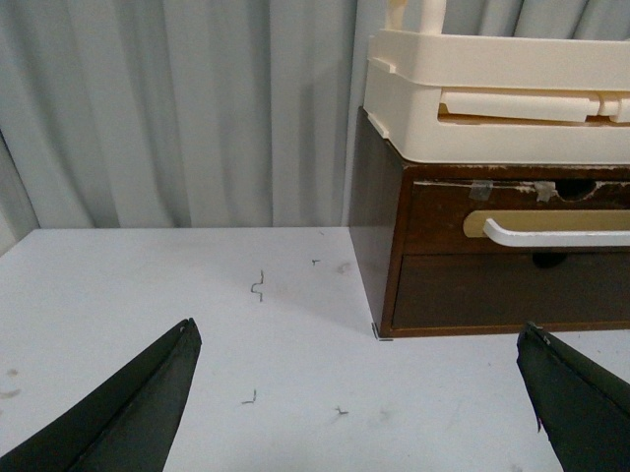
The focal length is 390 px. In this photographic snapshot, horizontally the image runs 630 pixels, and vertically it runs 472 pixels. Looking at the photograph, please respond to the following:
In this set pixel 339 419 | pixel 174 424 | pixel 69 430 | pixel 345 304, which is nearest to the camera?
pixel 69 430

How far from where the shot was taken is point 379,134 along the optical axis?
44.3 cm

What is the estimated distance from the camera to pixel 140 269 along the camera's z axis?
580 mm

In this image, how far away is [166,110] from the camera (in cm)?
58.9

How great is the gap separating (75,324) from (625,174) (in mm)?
623

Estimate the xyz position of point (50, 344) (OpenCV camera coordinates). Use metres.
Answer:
(-0.306, 0.119, 0.450)

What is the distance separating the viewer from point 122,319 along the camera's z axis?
49.2 cm

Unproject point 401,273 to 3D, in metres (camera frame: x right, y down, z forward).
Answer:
(0.090, 0.033, 0.408)

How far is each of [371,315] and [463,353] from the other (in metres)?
0.114

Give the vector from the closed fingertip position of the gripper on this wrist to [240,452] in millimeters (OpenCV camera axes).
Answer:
(-74, 164, 240)

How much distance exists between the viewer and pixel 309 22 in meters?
0.531

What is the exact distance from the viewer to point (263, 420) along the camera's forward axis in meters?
0.370

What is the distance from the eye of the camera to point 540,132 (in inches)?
13.71

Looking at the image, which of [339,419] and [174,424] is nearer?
[174,424]

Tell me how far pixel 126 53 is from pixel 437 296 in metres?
0.515

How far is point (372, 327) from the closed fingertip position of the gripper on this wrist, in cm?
39.2

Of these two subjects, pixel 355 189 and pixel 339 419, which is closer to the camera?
pixel 339 419

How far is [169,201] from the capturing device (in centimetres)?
67.1

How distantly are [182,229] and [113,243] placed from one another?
0.111 m

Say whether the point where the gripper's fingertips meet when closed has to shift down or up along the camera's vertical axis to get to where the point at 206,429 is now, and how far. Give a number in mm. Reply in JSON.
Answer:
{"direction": "down", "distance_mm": 152}

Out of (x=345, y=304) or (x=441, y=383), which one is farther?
(x=345, y=304)

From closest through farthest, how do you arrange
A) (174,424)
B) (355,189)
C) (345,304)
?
1. (174,424)
2. (345,304)
3. (355,189)

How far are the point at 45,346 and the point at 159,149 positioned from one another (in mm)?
324

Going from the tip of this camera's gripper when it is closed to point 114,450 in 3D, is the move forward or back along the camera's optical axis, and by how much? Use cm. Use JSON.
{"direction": "back", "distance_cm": 3.4}

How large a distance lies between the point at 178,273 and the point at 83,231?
231 millimetres

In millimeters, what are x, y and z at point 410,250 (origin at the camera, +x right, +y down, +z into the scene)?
(96, 9, 393)

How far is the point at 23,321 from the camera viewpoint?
1.585 feet
